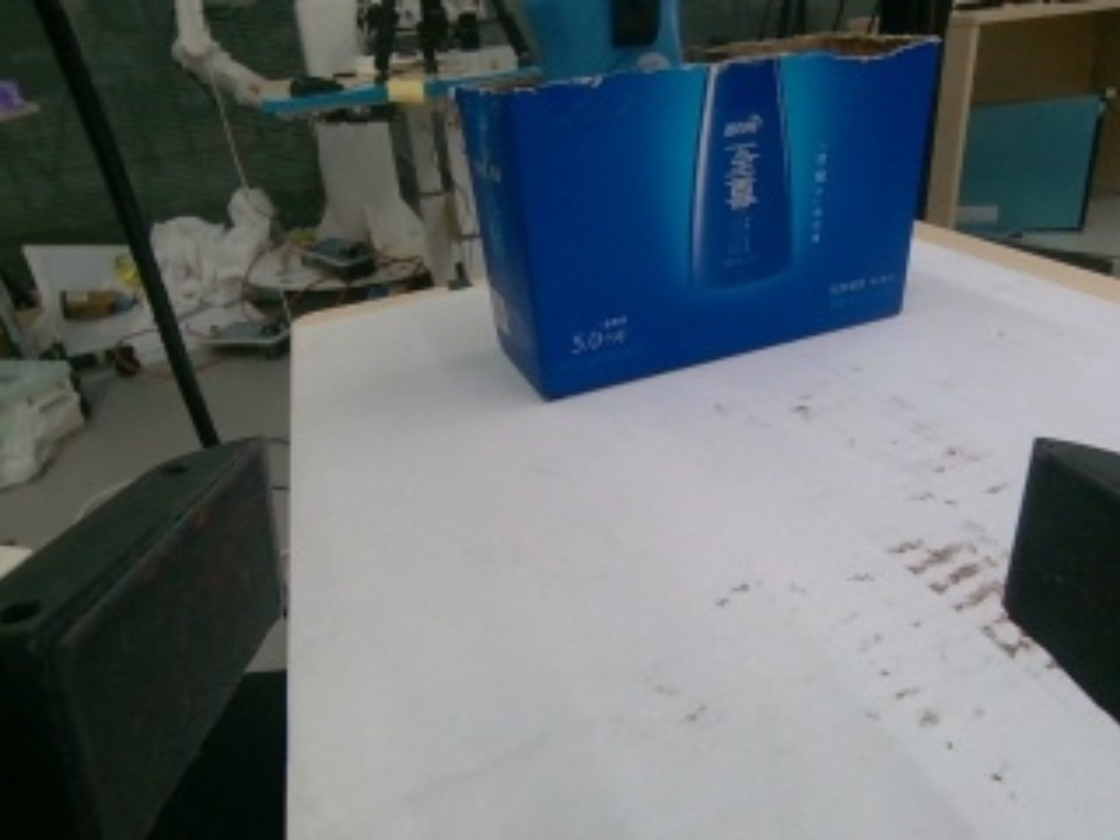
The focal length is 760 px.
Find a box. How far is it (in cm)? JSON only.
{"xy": [698, 190], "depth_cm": 40.6}
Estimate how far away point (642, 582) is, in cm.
29.1
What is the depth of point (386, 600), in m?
0.297
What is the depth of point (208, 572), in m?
0.075
